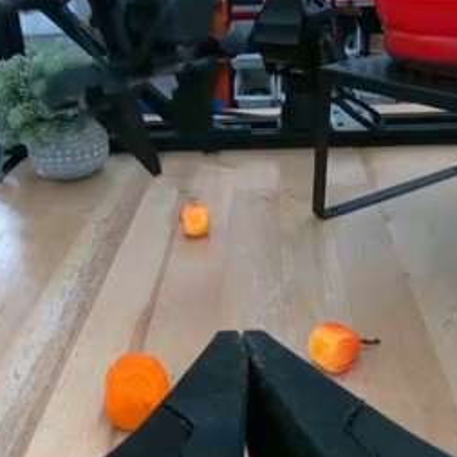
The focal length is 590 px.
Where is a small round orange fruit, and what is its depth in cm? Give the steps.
Location: (136, 385)
Opposite edges: (107, 416), (157, 359)
Apparent span = sqrt((157 - 107)^2 + (416 - 359)^2) = 76 px
Actual span ≈ 4.1 cm
Depth = focal length * actual span / apparent span = 590 * 4.1 / 76 = 31.8 cm
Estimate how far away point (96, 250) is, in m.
0.520
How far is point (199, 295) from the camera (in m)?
0.441
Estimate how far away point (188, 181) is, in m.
0.649
